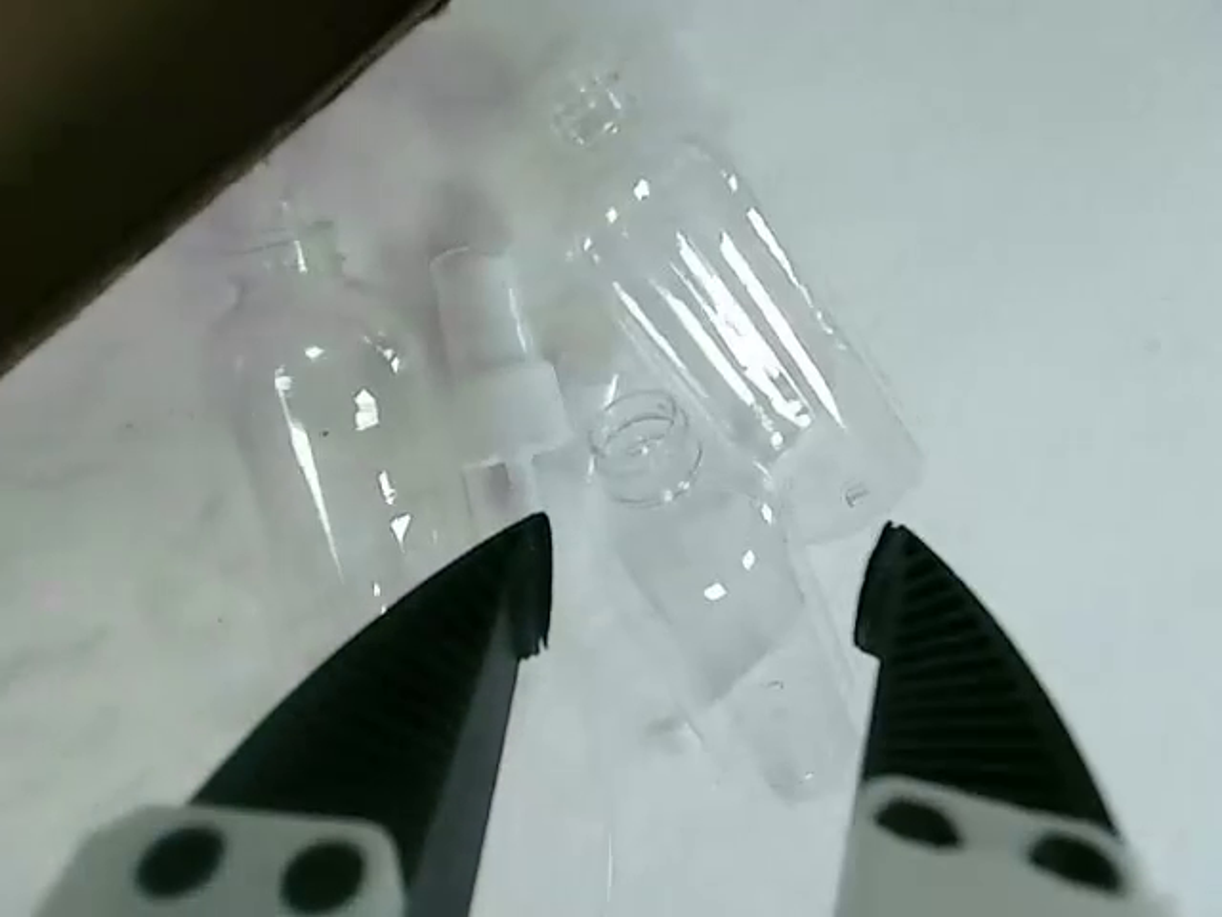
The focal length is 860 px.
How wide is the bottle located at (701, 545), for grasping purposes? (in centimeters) about 4.1 centimetres
